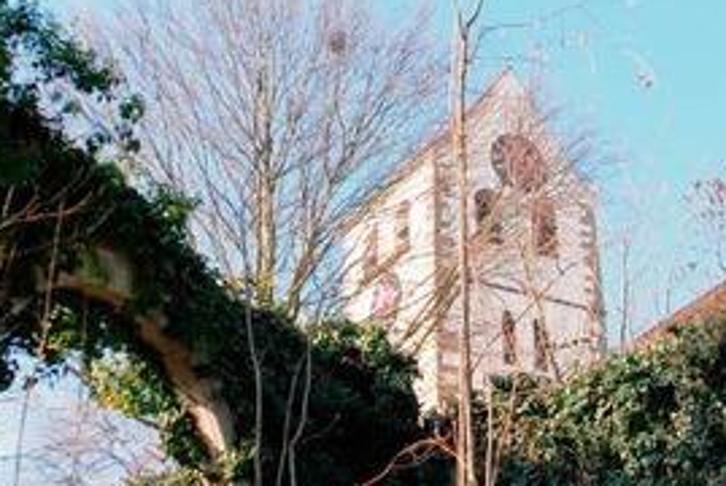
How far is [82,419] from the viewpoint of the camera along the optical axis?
7770mm

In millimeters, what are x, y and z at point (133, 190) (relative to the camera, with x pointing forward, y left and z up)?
(9187, 1896, 446)

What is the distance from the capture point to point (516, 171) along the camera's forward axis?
50.8ft

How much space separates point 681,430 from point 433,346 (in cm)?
647

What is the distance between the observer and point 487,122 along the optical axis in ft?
46.9

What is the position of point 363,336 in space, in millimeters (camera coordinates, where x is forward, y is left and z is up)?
(12366, -11, -1032)

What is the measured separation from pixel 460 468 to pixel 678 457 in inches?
200

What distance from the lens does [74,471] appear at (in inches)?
330

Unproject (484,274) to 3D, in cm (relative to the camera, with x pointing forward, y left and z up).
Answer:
(1273, -142, -35)

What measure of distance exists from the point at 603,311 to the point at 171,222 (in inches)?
373

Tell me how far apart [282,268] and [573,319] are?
6.35 meters

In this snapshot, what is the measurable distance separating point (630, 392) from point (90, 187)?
5251mm

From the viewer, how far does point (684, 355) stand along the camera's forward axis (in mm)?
9965

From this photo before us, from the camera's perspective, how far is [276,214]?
15.4 metres

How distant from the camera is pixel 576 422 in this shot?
10.6 metres

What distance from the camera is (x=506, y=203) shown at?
15.0m

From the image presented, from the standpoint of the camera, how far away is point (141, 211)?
9.14 metres

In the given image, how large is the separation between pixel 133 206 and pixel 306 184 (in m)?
6.52
